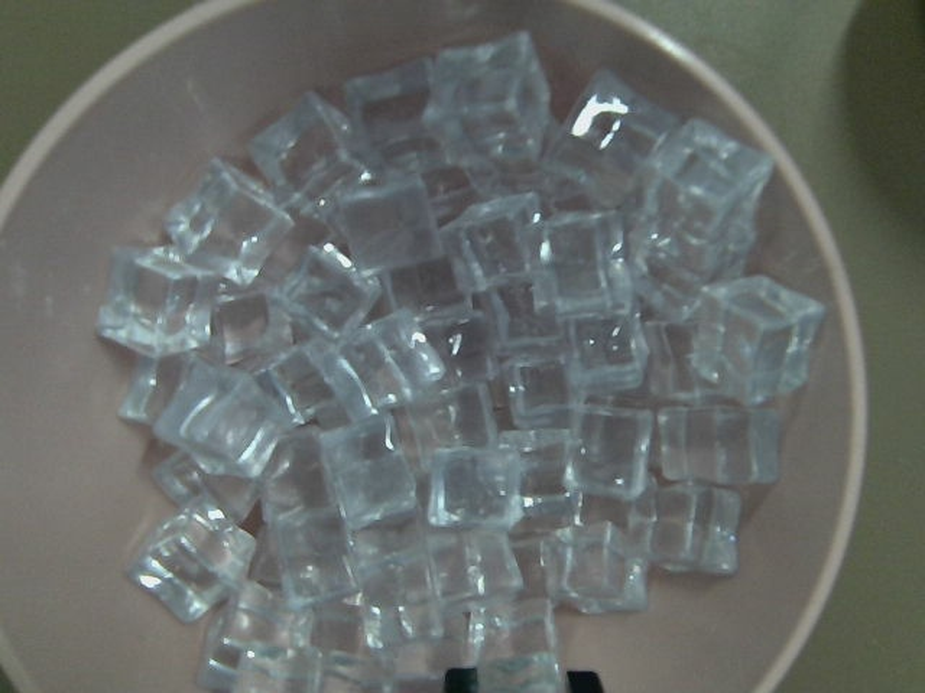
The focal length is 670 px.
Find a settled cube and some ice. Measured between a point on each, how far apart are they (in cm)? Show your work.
Settled cube: at (155, 311), depth ~ 17.5 cm
Ice: at (226, 227), depth ~ 17.6 cm
Gap in the image plane ~ 2.9 cm
Depth gap = 17.6 - 17.5 = 0.1 cm
Total distance = sqrt(gap in the image plane**2 + depth gap**2) = sqrt(2.9**2 + 0.1**2) = 2.9 cm
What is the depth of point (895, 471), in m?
0.261
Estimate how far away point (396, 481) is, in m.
0.179
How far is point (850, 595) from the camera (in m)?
0.263
